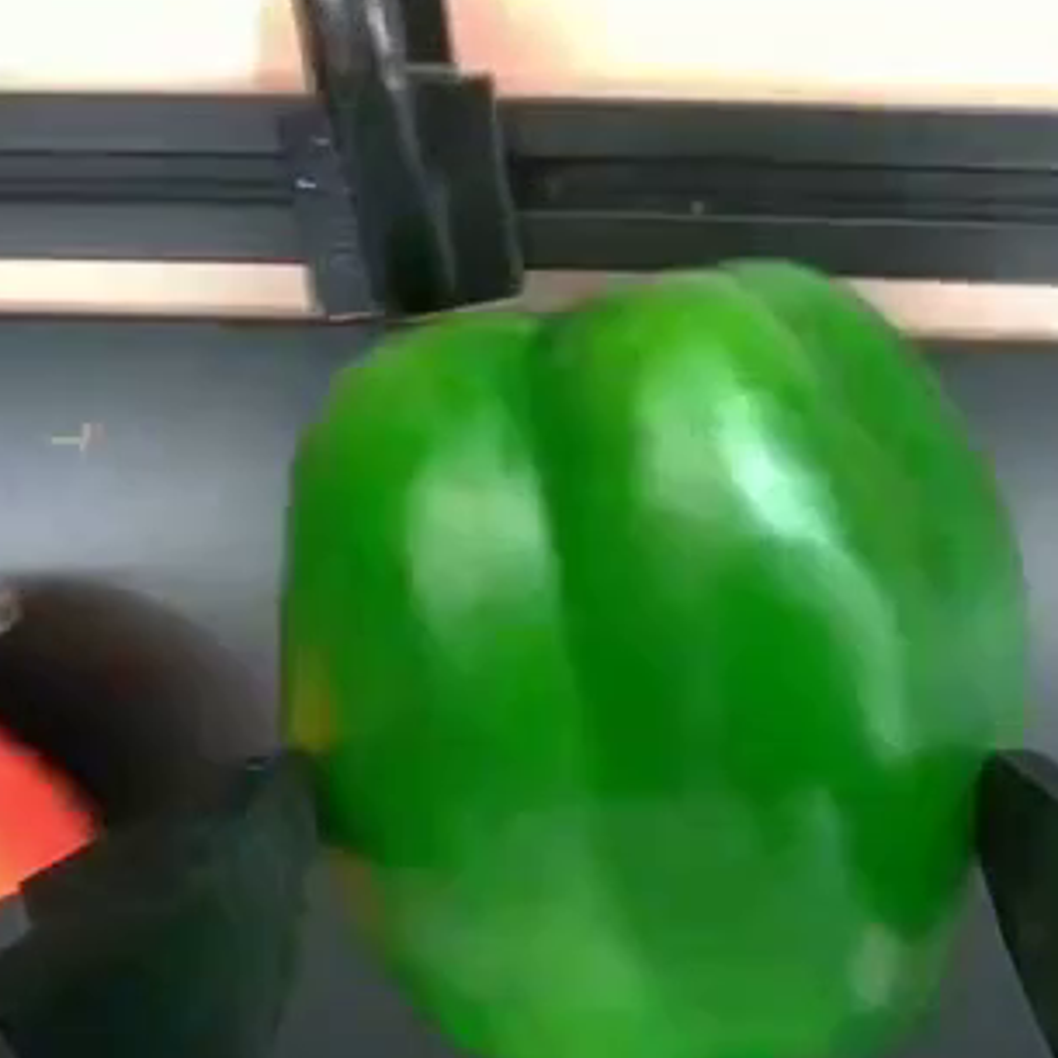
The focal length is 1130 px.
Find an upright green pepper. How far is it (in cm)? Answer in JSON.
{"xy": [650, 674], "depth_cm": 9.7}
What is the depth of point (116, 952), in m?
0.068
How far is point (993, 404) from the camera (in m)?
0.159
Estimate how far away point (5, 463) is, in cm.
17.1
